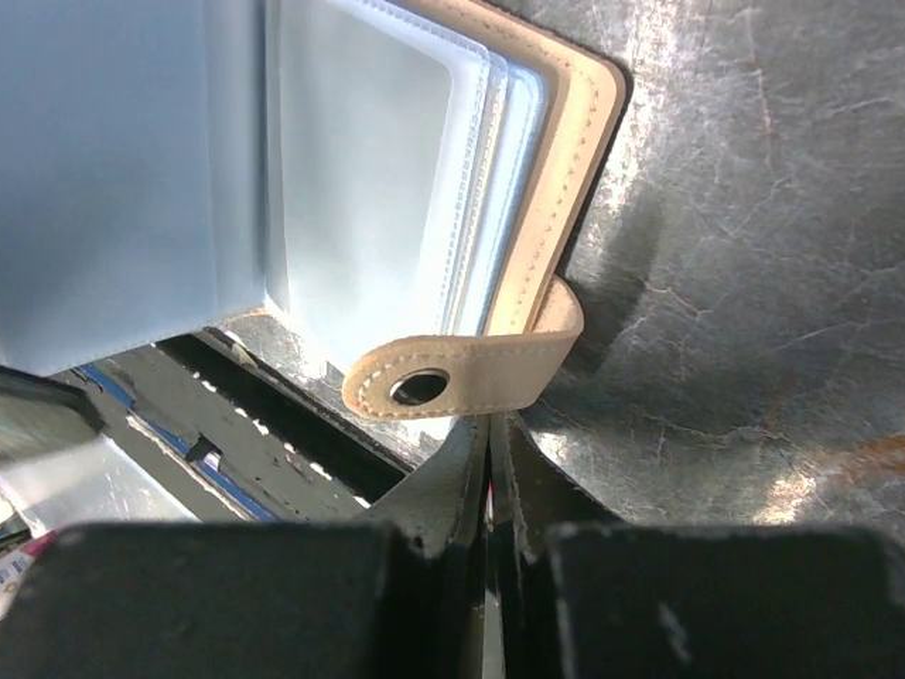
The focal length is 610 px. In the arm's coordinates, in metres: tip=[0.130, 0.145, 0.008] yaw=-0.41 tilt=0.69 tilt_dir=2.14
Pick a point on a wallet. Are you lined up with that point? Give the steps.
Wallet: at (188, 161)
Spot straight below the gripper: (498, 405)
Gap right in the picture ≈ -0.067 m
Gap up in the picture ≈ 0.056 m
Picture right, in the arm's axes = (cos(yaw), sin(yaw)) = (cos(-0.41), sin(-0.41)) = (0.917, -0.399)
Picture up, in the arm's axes = (-sin(yaw), cos(yaw)) = (0.399, 0.917)
Move = gap right × picture right + gap up × picture up = -0.067 × (0.917, -0.399) + 0.056 × (0.399, 0.917) = (-0.039, 0.078) m
Goal = tip + move = (0.130, 0.145) + (-0.039, 0.078) = (0.091, 0.223) m
Distance to move = √((-0.039)² + 0.078²) = 0.087 m
Lined up (within 0.02 m)? 0.087 ≥ 0.02, so no
